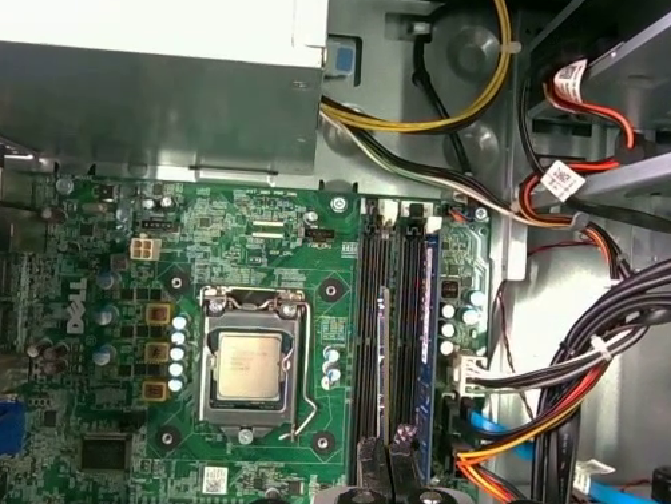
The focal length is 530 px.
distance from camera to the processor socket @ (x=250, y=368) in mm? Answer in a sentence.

The depth is 256 mm.

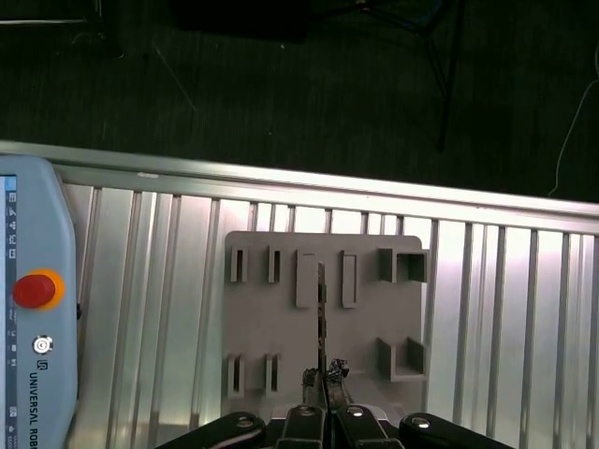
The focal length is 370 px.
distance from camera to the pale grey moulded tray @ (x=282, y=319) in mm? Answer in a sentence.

The depth is 376 mm.

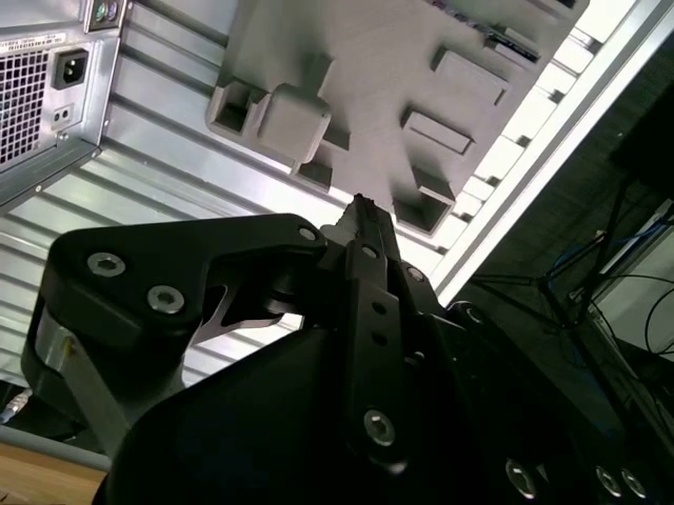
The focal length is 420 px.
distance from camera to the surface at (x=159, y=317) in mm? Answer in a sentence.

The depth is 71 mm.

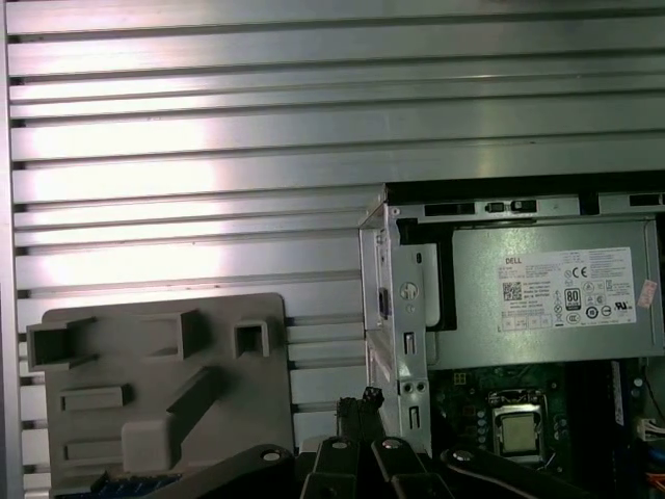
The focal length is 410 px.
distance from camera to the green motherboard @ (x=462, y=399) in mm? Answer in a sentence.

The depth is 361 mm.

